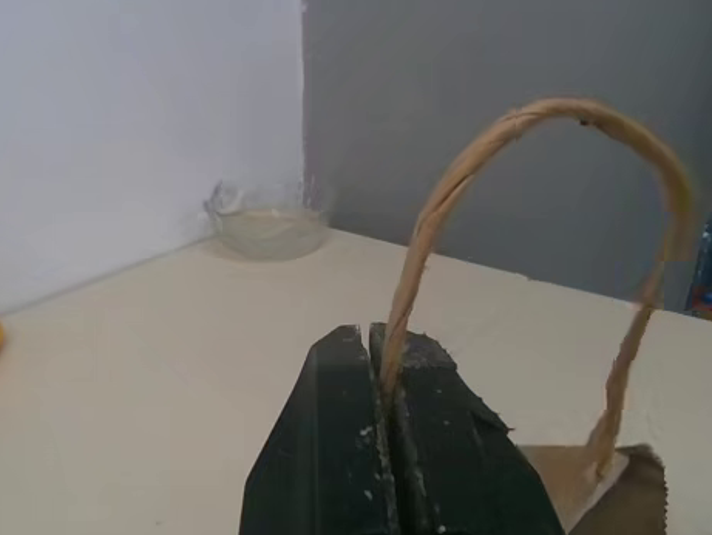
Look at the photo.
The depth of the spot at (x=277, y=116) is 81.2 centimetres.
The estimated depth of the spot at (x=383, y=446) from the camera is 6.4 centimetres.
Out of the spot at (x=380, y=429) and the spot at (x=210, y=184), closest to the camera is the spot at (x=380, y=429).
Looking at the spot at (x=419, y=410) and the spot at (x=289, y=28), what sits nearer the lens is the spot at (x=419, y=410).
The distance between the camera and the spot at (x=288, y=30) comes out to 79.3 centimetres.
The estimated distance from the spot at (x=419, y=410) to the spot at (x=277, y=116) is 78.2 centimetres.
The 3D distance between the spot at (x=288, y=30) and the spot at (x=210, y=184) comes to 22.8 centimetres.
